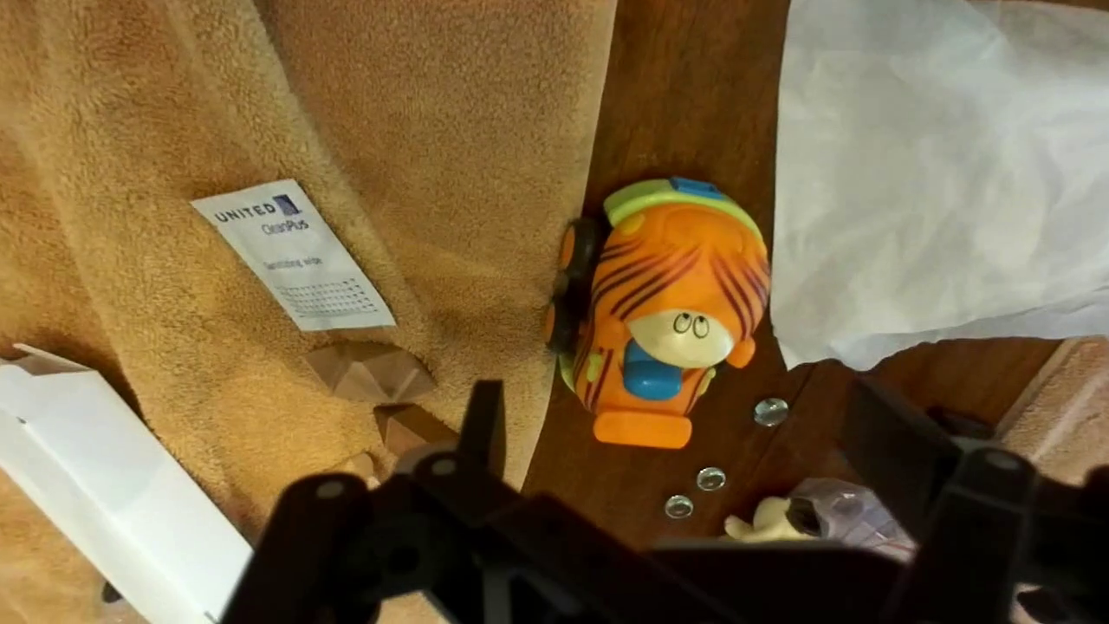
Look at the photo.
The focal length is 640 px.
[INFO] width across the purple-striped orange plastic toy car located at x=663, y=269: 9.9 cm
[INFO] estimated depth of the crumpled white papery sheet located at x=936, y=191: 29.1 cm
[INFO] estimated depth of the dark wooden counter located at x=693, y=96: 27.2 cm
